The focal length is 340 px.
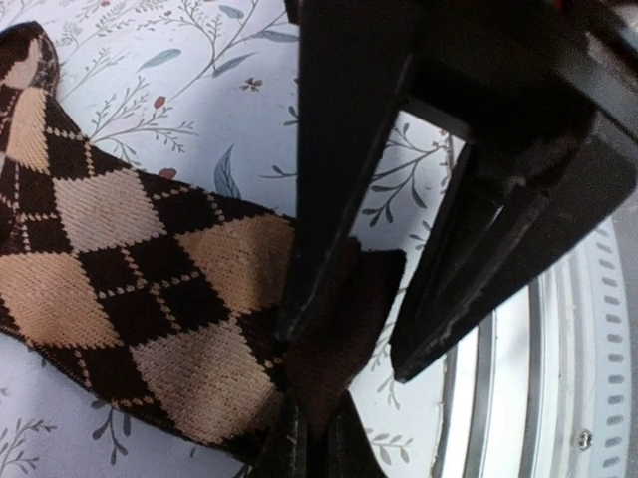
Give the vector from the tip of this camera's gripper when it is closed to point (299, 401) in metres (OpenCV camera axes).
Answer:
(-0.005, -0.009, -0.015)

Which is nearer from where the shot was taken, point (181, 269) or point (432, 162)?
point (181, 269)

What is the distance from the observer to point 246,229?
111 mm

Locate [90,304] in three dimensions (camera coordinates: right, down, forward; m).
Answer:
(-0.071, 0.022, 0.089)

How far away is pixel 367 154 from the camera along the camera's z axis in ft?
0.180

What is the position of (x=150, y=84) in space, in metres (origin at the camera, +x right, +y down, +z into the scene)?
(-0.081, -0.074, 0.142)

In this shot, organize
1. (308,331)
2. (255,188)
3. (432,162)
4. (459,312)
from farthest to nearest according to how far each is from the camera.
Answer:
(432,162) → (255,188) → (308,331) → (459,312)

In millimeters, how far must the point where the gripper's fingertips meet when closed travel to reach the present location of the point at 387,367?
29

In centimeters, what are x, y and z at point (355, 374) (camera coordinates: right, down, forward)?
(1.1, 3.8, 8.7)

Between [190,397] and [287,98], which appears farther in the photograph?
[287,98]

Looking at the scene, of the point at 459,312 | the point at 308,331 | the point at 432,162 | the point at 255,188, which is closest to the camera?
the point at 459,312

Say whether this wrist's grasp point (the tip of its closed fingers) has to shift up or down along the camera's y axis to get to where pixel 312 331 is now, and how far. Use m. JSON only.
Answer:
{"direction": "up", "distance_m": 0.025}

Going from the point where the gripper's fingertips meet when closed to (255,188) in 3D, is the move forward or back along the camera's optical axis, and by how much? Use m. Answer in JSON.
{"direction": "forward", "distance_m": 0.034}

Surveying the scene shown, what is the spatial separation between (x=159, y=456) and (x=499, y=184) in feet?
0.413

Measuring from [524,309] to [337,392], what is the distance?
9.7 cm

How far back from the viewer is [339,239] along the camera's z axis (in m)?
0.065

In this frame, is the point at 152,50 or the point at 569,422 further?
the point at 152,50

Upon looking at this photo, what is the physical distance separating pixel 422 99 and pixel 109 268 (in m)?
0.109

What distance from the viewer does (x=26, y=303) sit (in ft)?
0.269

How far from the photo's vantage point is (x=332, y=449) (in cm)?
6.5

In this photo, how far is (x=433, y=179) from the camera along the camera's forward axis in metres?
0.145

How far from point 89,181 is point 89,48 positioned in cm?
10.8

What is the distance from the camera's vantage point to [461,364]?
4.43 inches

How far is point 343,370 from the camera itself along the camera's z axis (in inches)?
3.34

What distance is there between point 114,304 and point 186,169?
0.195 ft

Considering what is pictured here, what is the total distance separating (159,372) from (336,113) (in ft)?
0.276

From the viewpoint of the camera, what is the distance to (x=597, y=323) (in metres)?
0.129
